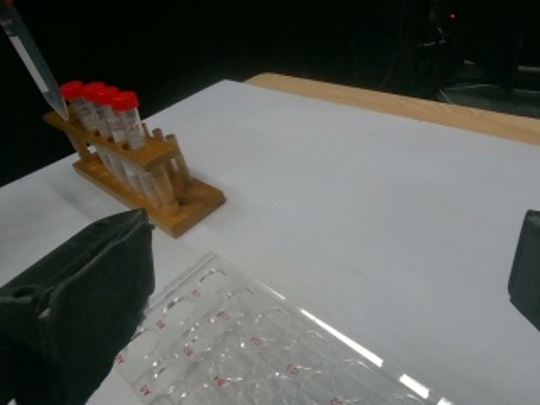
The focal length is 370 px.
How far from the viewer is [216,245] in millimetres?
342

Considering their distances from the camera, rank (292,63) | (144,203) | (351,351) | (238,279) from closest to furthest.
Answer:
(238,279), (351,351), (144,203), (292,63)

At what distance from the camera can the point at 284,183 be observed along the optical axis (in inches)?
15.66

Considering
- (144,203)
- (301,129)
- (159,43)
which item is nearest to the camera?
(144,203)

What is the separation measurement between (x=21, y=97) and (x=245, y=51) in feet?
2.825

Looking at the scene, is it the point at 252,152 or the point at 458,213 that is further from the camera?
the point at 252,152

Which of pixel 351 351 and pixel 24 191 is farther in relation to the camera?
pixel 24 191

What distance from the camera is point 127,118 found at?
32.4 centimetres

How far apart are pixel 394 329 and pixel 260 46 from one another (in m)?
1.532

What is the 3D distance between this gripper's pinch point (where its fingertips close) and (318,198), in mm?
256

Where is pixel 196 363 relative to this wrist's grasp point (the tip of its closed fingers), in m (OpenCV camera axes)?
(-0.050, 0.069, 0.063)

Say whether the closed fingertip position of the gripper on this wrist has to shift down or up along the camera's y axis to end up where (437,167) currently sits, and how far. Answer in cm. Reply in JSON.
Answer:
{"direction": "up", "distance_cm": 4.2}

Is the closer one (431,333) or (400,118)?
(431,333)

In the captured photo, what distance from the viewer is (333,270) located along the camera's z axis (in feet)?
0.952

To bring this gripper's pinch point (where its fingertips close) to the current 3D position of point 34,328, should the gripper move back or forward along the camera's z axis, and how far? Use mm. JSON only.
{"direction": "back", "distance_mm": 54}

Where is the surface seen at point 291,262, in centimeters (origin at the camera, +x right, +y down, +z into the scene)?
(1.8, 5.0, 30.7)

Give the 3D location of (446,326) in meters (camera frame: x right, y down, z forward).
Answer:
(0.116, 0.082, 0.234)

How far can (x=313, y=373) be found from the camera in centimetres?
16.1

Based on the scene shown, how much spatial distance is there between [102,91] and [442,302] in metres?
0.329

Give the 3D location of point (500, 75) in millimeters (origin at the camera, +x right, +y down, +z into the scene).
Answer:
(1006, -557, 1531)

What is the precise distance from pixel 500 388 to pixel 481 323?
42 mm

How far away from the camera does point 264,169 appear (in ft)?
1.404

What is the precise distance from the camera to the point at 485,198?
31.7 cm

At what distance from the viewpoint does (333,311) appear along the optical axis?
261 mm

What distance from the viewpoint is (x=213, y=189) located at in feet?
1.281

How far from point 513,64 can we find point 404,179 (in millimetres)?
1452

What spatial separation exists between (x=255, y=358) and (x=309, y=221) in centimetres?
18.4
